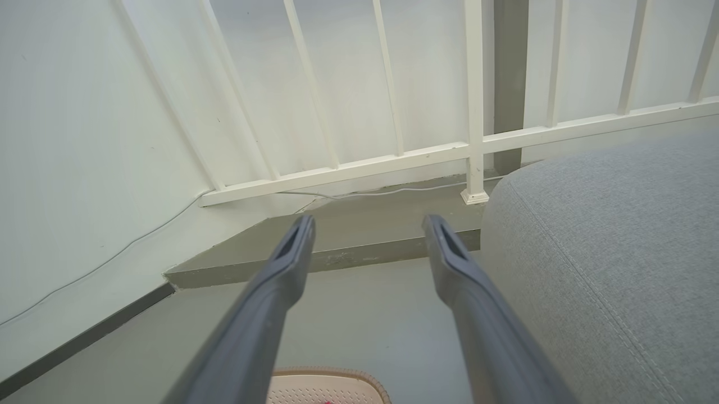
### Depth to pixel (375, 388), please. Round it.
0.38 metres

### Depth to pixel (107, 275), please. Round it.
0.76 metres

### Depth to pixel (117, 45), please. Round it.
0.66 metres

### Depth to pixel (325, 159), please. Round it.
1.03 metres

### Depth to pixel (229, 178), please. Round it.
0.91 metres

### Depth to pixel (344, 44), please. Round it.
0.85 metres

